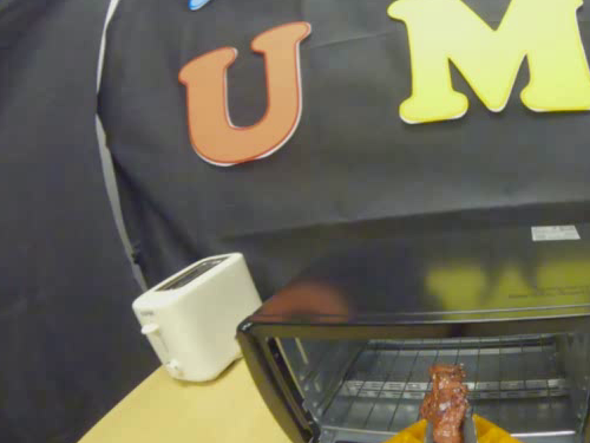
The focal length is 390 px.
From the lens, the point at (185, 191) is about 85.7 cm away.
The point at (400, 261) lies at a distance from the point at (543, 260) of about 13.1 cm.
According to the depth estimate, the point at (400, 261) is 34.6 cm from the camera.
